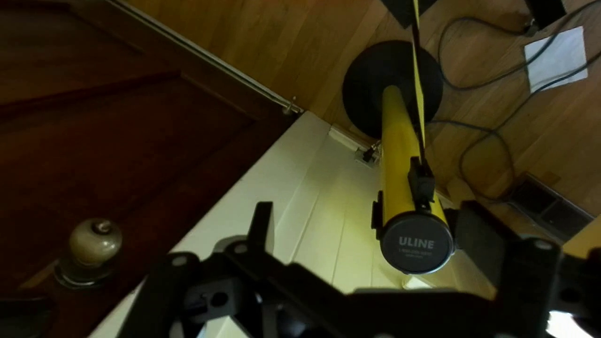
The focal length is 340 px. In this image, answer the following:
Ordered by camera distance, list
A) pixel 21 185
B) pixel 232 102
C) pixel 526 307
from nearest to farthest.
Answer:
pixel 526 307 → pixel 21 185 → pixel 232 102

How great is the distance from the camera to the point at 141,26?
1.269 meters

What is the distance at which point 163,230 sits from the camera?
573 mm

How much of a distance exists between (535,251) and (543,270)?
0.060 feet

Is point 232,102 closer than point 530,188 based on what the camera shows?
Yes

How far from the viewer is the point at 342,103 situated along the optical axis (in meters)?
1.297

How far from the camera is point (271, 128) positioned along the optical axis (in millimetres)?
1115

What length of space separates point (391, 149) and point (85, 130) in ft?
1.963

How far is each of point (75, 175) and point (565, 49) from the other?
1371mm

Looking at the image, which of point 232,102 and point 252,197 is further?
point 232,102

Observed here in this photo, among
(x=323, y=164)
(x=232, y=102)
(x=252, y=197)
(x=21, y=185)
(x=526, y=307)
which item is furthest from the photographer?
(x=232, y=102)

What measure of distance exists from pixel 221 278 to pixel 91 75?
3.022ft

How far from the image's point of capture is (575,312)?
0.115 m

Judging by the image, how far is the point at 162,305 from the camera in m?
0.088

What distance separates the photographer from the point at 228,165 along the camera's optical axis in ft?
2.695

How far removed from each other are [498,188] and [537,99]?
1.106ft

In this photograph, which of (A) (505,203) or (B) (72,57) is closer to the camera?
(B) (72,57)

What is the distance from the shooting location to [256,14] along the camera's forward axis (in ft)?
4.065

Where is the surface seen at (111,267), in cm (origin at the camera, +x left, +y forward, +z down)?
(25.7, 46.2, 12.9)

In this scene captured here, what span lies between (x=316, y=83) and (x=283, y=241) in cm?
79.8

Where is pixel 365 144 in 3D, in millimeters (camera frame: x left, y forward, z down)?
(-240, 1332, -103)

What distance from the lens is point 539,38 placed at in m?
1.091

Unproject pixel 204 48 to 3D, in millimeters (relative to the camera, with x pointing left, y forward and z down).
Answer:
(382, 1330, -475)
